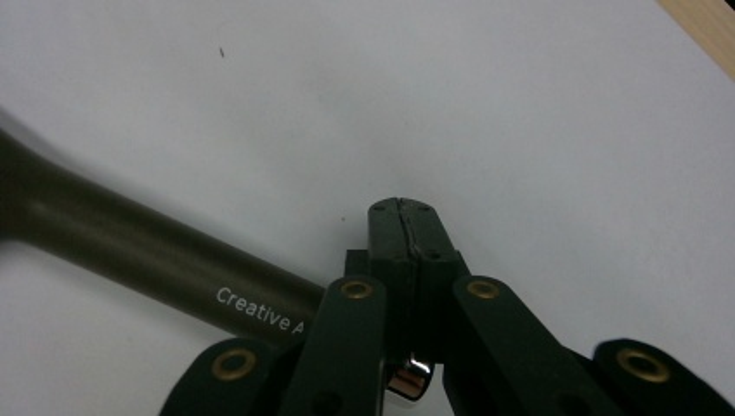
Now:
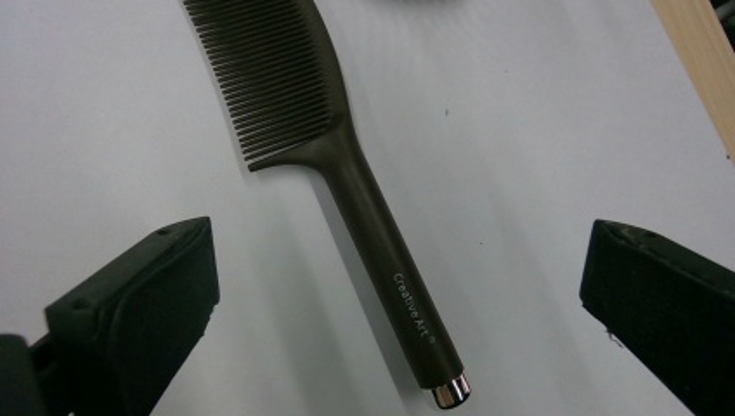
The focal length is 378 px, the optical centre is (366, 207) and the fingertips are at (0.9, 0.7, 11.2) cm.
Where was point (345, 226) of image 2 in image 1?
[87, 270]
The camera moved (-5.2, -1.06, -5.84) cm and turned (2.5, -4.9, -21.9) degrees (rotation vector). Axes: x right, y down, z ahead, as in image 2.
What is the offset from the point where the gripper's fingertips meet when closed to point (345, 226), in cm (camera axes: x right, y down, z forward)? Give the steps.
Match in image 1: (87, 270)
Lens distortion: small
With the camera's turn undone = (87, 270) rotated by (-2.5, 4.9, 21.9) degrees = (127, 185)
Parallax in x = 127 - 345 = -218 px
Pixels from centre = 127 - 366 = -239 px
Depth = (focal length * move right - pixels from centre * move ahead) / parallax = (378 * (-5.2) - (-239) * (-5.84)) / (-218) = (-1965.6 - 1395.76) / (-218) = -3361.36 / (-218) = 15.4 cm
Right of the camera = (x - centre x) * depth / focal length = (345 - 366) * 15.4 / 378 = -0.9 cm
Down from the camera = (y - centre y) * depth / focal length = (226 - 207) * 15.4 / 378 = 0.8 cm
From the fingertips = (right, down, depth) - fingertips = (-0.9, 0.8, 15.4) - (0.9, 0.7, 11.2) = (-1.8, 0.1, 4.2) cm
Would the fingertips close on that exact spot? no
